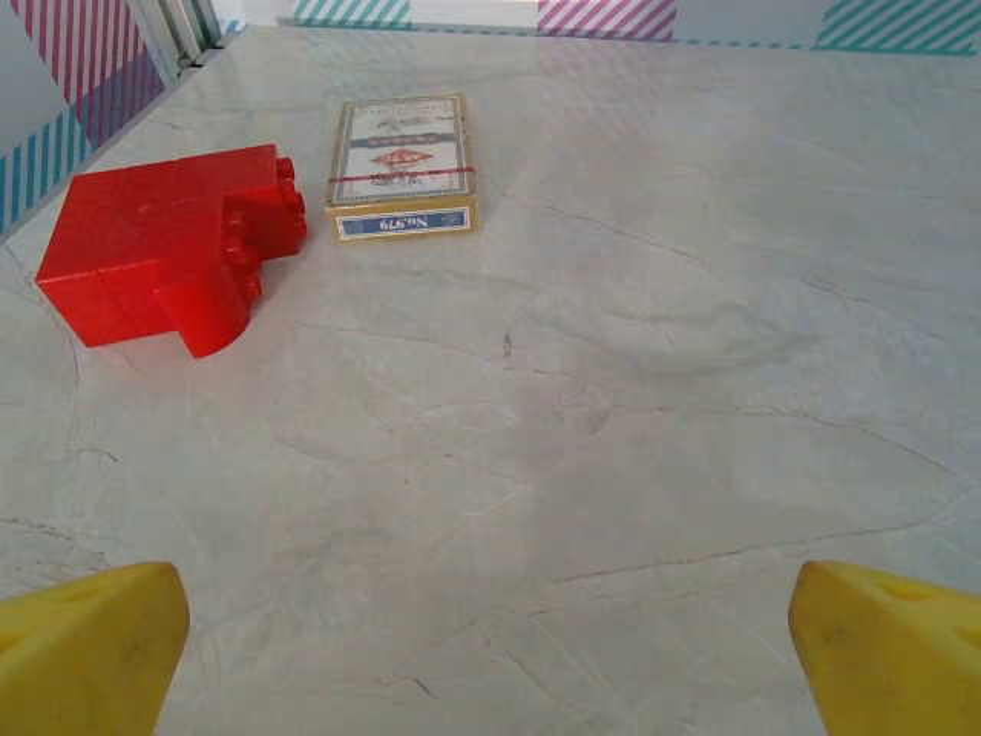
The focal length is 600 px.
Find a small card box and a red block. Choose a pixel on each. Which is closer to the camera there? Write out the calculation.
Small card box: at (402, 170), depth ≈ 24.4 cm
Red block: at (161, 247), depth ≈ 19.6 cm
Comparison: 19.6 < 24.4
Closer: red block
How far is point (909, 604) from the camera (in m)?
0.074
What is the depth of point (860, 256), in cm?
22.9
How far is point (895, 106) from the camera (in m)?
0.302
